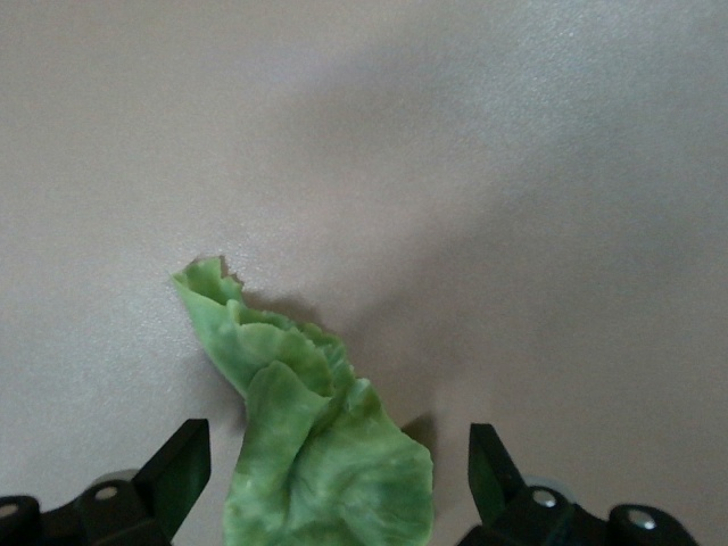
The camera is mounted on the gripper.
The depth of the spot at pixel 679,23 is 152 mm.
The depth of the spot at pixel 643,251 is 164 mm.
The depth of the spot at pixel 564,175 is 158 mm.
